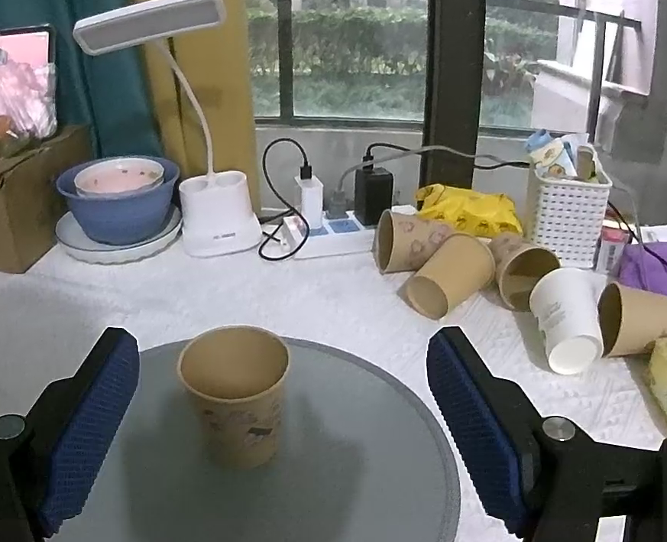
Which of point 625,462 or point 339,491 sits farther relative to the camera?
point 339,491

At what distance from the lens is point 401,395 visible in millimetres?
389

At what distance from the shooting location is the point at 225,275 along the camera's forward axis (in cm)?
55.0

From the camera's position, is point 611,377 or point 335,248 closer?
point 611,377

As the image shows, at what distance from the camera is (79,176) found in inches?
21.92

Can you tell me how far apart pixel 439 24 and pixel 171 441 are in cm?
58.9

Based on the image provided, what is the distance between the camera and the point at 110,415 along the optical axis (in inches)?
3.76

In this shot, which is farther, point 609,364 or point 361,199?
point 361,199

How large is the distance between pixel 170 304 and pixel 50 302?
0.478 ft

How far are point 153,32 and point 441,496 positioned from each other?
1.555ft

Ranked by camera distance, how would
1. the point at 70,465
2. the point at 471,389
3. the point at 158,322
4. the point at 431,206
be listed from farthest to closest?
the point at 431,206 → the point at 158,322 → the point at 471,389 → the point at 70,465

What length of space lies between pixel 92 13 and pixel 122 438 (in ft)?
1.680

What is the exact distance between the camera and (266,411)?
0.941 feet

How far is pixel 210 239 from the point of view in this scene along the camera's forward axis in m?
0.600

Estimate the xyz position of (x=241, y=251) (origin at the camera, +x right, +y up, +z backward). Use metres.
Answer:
(-0.118, 0.024, -0.599)

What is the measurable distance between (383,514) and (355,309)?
248 mm

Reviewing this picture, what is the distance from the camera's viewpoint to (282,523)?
28.1 cm

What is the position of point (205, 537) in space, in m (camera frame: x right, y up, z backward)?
(-0.077, -0.177, -0.265)

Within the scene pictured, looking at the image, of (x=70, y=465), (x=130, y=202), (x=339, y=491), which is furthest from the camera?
(x=130, y=202)

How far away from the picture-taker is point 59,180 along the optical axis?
0.540 meters

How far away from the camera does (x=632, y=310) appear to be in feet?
1.225

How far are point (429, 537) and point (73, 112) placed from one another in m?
0.711

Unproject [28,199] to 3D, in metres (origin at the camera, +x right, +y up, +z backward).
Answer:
(-0.379, 0.080, -0.496)
